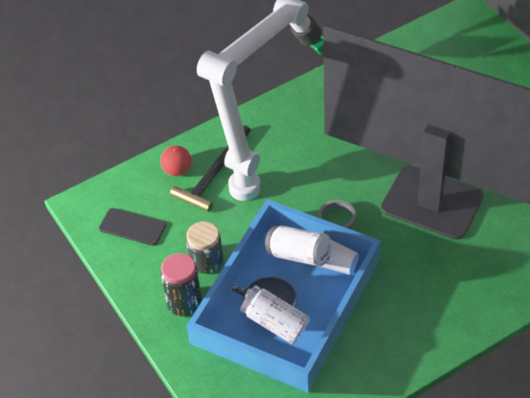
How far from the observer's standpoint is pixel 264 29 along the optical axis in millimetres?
2785

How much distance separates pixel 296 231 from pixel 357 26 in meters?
1.84

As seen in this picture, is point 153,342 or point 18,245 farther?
point 18,245

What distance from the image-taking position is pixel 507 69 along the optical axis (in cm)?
325.4

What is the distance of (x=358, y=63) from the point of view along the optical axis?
2.73m

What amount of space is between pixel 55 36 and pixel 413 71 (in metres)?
2.16

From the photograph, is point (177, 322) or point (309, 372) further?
point (177, 322)

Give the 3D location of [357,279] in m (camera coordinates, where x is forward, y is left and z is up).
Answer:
(2.754, -0.212, -0.183)

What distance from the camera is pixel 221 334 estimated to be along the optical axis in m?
2.68

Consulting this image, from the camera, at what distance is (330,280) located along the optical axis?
284.2cm

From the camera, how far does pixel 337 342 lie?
2.74 m

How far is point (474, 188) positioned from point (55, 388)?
4.573 ft

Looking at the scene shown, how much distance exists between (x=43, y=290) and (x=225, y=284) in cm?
113.6

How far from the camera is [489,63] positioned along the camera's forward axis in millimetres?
3271

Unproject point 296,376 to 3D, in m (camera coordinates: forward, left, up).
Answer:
(2.629, -0.070, -0.389)

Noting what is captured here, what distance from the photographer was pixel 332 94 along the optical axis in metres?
2.85

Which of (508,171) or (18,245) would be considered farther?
(18,245)

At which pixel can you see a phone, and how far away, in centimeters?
(132,226), 296.3 centimeters
